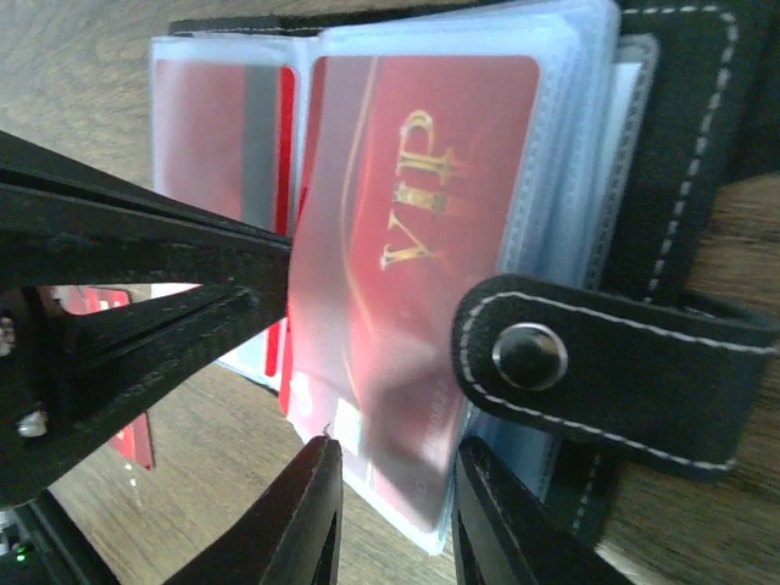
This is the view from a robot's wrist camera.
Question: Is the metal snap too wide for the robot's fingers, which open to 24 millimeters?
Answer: no

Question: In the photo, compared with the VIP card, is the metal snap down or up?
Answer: down

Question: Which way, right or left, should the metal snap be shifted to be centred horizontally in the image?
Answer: left

